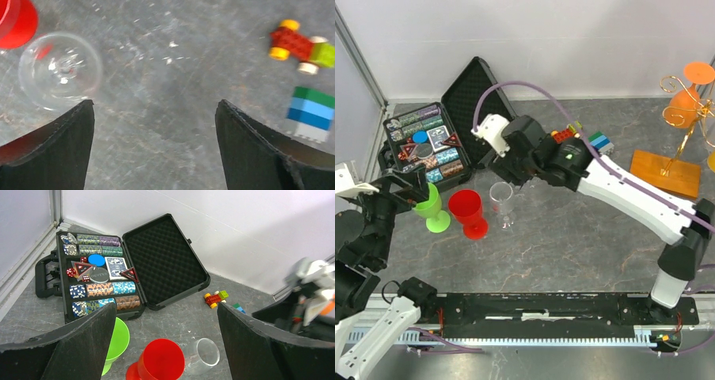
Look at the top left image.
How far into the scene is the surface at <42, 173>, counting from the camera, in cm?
Approximately 8.2 cm.
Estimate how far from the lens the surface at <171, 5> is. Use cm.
Approximately 40.3 cm.
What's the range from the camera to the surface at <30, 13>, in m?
Approximately 0.330 m.
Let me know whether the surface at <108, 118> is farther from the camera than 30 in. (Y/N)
N.
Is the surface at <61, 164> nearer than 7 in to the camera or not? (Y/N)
Y.
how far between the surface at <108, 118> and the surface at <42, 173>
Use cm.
Approximately 31.8 cm.
